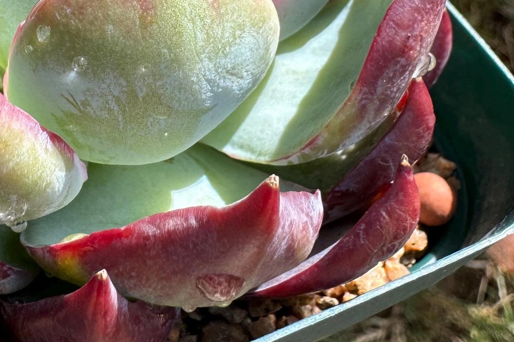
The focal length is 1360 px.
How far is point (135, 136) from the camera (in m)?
0.172
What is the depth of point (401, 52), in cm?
17.3
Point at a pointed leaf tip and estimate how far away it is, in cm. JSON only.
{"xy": [89, 327], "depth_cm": 16.7}
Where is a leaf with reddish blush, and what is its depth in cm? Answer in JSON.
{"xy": [179, 229], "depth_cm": 16.4}
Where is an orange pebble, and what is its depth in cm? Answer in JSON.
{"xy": [434, 199], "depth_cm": 21.6}
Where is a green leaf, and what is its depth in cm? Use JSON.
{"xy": [141, 45], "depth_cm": 16.4}
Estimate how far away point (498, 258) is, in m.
0.278
